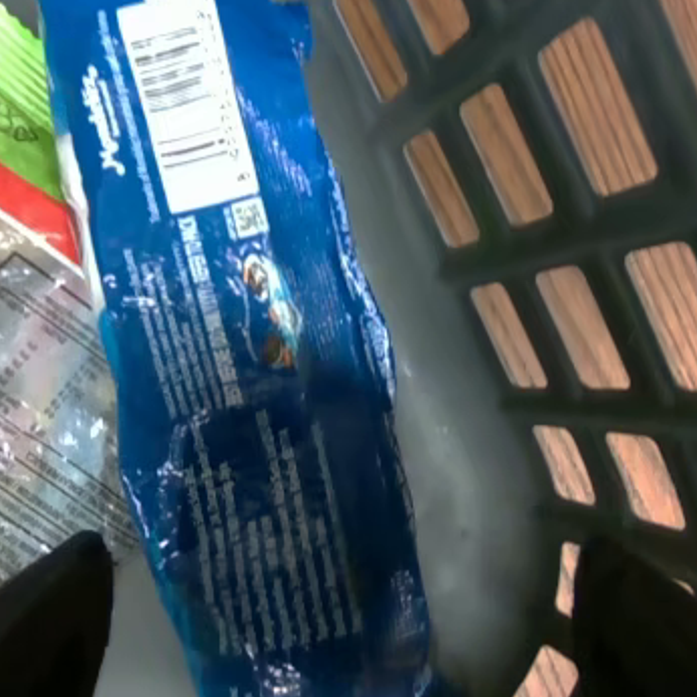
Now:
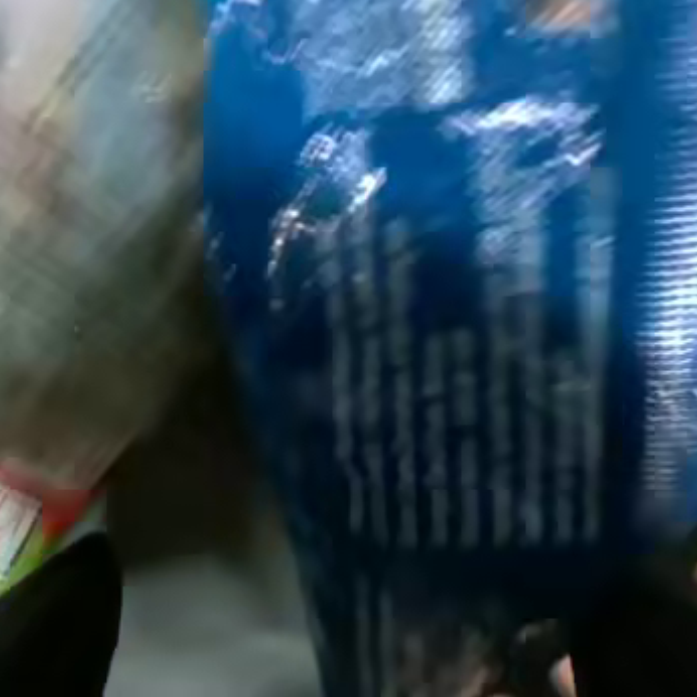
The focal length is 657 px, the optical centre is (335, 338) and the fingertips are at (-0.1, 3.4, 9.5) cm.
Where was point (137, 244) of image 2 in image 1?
[86, 490]
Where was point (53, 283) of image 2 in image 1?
[38, 515]
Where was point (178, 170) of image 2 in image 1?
[107, 448]
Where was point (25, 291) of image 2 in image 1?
[22, 520]
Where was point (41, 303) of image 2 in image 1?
[32, 529]
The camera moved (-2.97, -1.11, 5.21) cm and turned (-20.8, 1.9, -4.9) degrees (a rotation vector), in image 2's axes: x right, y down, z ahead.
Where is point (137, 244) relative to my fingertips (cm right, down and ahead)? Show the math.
Same point in image 1: (86, 490)
Lens distortion: small
Without the rotation = (86, 490) rotated by (20.8, -1.9, 4.9) degrees = (62, 226)
Disparity in x = 62 − 137 = -75 px
Pixels from centre = 62 − 335 = -273 px
Depth = (focal length × move right − pixels from centre × move ahead) / disparity = (657 × (-2.97) − (-273) × 5.21) / (-75) = (-1951.29 − (-1422.33)) / (-75) = -528.96 / (-75) = 7.1 cm
Right of the camera = (x − centre x) × depth / focal length = (137 − 335) × 7.1 / 657 = -2.1 cm
Down from the camera = (y − centre y) × depth / focal length = (244 − 338) × 7.1 / 657 = -1.0 cm
Offset = (right, down, depth) − fingertips = (-2.1, -1.0, 7.1) − (-0.1, 3.4, 9.5) = (-2.0, -4.4, -2.4) cm
Between the fingers? no
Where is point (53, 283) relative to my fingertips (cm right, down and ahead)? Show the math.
Same point in image 1: (38, 515)
Lens distortion: small, but the shift is too small to rely on once the turn is undone
Depth ≈ 7.8 cm
Right of the camera = (x − centre x) × depth / focal length = (53 − 335) × 7.8 / 657 = -3.3 cm
Down from the camera = (y − centre y) × depth / focal length = (283 − 338) × 7.8 / 657 = -0.7 cm
Offset = (right, down, depth) − fingertips = (-3.3, -0.7, 7.8) − (-0.1, 3.4, 9.5) = (-3.2, -4.1, -1.7) cm
Between the fingers? no
